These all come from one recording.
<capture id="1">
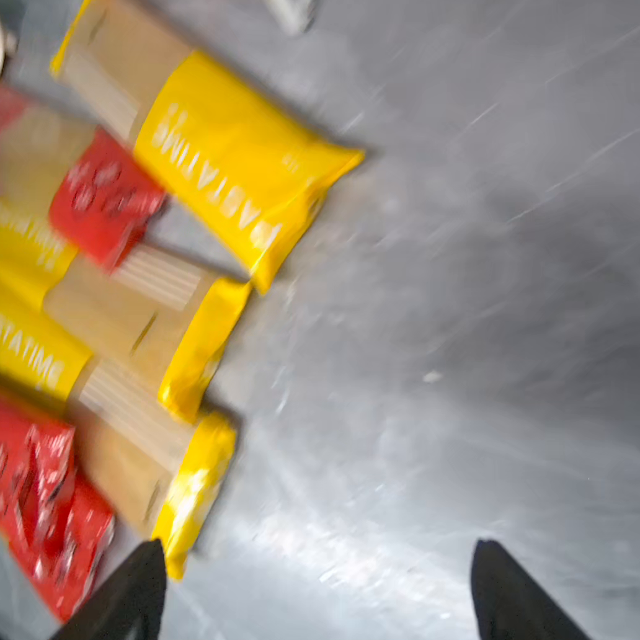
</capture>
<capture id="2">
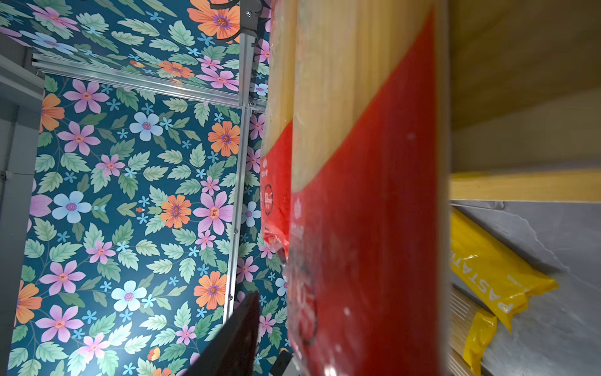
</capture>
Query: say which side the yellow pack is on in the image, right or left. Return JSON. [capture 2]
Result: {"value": "right"}
